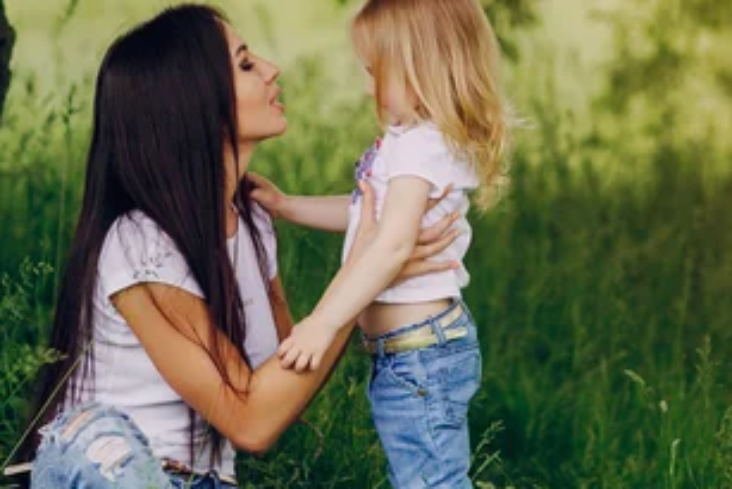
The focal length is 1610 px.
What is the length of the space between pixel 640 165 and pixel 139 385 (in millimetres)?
3541

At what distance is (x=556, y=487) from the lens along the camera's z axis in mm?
3929

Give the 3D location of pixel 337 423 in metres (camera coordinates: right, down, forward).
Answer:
(-0.07, 0.42, 3.81)

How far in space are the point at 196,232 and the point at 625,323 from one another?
1659 millimetres

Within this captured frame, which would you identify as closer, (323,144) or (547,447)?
(547,447)

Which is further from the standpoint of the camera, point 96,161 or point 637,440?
point 637,440

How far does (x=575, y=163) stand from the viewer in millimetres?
6271

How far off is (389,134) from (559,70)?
6.81 meters

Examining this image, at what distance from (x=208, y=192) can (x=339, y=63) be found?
33.8 feet

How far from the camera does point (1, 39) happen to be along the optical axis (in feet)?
13.4

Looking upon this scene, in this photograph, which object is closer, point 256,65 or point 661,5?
point 256,65

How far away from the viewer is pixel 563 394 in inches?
166

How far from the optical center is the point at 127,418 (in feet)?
10.3

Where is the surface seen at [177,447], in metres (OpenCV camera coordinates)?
(-0.37, 0.40, 3.22)

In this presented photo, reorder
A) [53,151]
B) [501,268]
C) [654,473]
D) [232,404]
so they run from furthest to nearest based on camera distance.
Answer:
[53,151]
[501,268]
[654,473]
[232,404]

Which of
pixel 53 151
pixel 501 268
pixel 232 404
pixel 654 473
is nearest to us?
pixel 232 404

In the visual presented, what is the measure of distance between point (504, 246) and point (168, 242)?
2.02m

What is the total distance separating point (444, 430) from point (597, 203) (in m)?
2.24

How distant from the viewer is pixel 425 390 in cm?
321

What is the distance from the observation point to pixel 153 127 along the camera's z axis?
127 inches

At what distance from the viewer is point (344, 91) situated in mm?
9855

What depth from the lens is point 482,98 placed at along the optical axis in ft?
10.6

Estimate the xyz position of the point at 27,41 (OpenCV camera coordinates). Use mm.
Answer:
(-3451, -2074, 16623)
